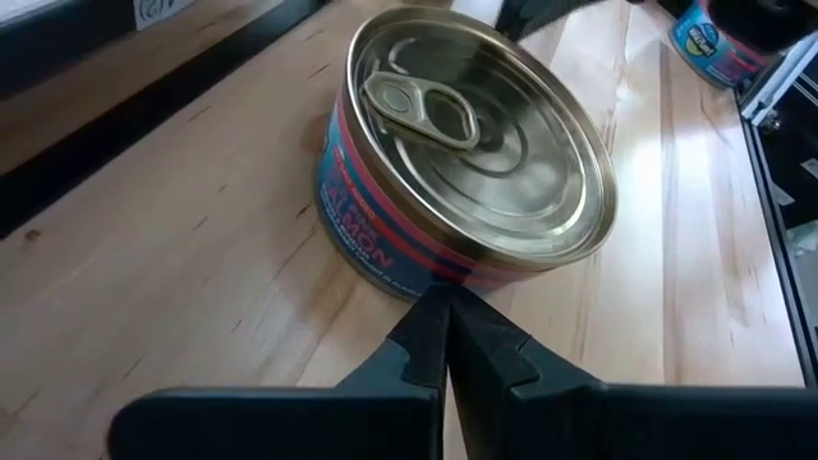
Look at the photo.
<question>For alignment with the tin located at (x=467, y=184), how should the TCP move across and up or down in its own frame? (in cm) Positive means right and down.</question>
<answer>(0.4, -3.1)</answer>
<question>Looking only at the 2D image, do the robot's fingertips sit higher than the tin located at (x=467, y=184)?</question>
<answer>no</answer>
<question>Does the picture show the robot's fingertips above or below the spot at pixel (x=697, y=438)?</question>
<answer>above</answer>
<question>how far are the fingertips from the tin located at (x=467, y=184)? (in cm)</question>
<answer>3.2</answer>
